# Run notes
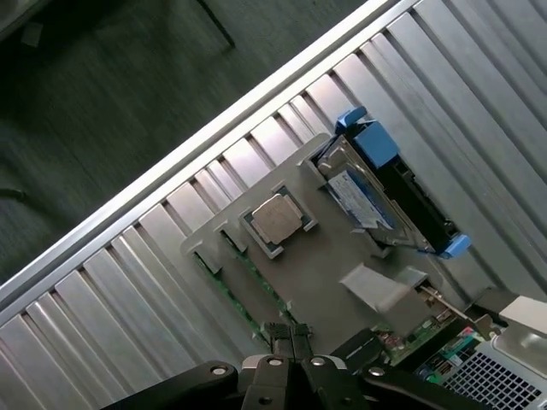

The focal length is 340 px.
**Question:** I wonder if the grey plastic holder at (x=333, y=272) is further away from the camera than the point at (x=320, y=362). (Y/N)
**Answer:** Y

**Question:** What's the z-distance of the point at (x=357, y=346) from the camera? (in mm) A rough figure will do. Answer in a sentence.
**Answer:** In this image, the depth of the point at (x=357, y=346) is roughly 322 mm.

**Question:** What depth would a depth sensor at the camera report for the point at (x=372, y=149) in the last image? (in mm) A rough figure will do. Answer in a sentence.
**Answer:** The distance between the camera and the point at (x=372, y=149) in the last image comes out to 219 mm.

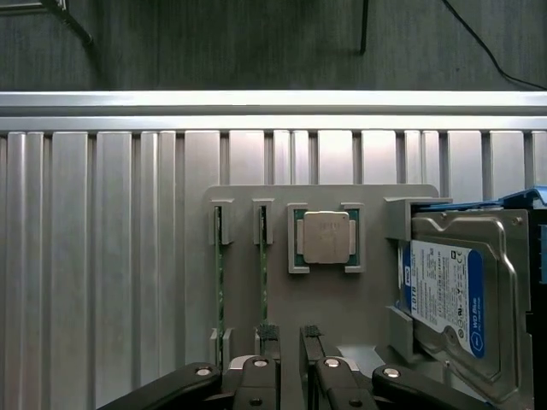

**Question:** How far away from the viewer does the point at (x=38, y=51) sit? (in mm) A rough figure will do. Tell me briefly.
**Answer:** The depth of the point at (x=38, y=51) is 1143 mm.

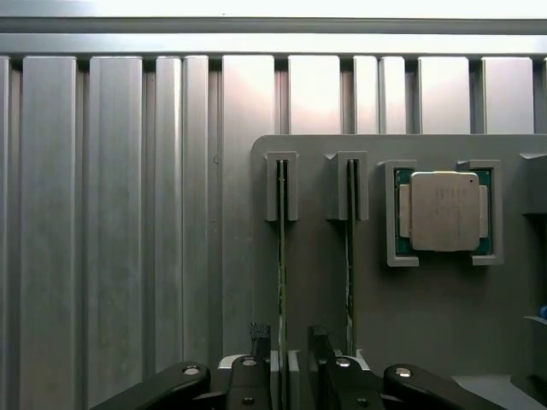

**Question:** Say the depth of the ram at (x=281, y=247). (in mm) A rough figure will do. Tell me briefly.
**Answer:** The camera depth at the ram at (x=281, y=247) is 171 mm.

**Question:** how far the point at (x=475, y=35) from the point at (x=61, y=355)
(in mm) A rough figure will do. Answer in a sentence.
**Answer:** The point at (x=475, y=35) and the point at (x=61, y=355) are 317 mm apart.

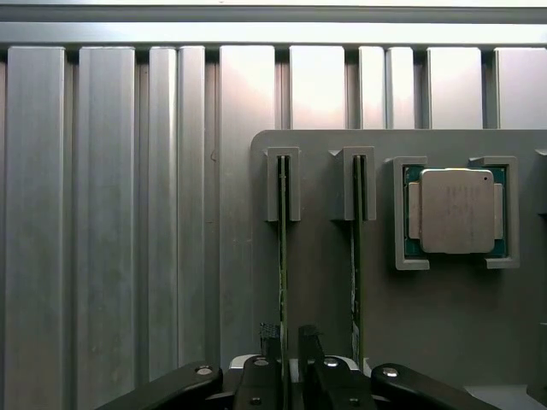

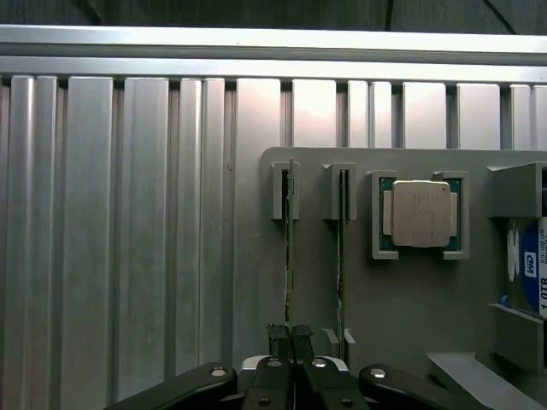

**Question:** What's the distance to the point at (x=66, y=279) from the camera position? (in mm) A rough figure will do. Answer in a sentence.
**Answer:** In this image, the depth of the point at (x=66, y=279) is roughly 232 mm.

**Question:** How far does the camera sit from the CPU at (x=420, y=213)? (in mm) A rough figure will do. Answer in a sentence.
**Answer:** Seen from the camera, the CPU at (x=420, y=213) lies at a depth of 216 mm.

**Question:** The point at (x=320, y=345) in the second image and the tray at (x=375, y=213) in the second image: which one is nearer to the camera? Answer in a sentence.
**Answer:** Between the point at (x=320, y=345) in the second image and the tray at (x=375, y=213) in the second image, the one closer to the camera is the point at (x=320, y=345) in the second image.

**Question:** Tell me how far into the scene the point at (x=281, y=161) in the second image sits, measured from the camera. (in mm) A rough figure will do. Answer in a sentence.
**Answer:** Relative to the camera, the point at (x=281, y=161) in the second image sits at a depth of 303 mm.

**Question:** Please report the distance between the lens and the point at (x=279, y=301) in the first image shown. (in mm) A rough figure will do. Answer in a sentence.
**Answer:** The point at (x=279, y=301) in the first image shown lies at roughly 356 mm from the camera.

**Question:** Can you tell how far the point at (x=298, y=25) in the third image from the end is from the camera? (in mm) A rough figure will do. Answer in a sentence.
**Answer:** The camera sees the point at (x=298, y=25) in the third image from the end at a depth of 205 mm.

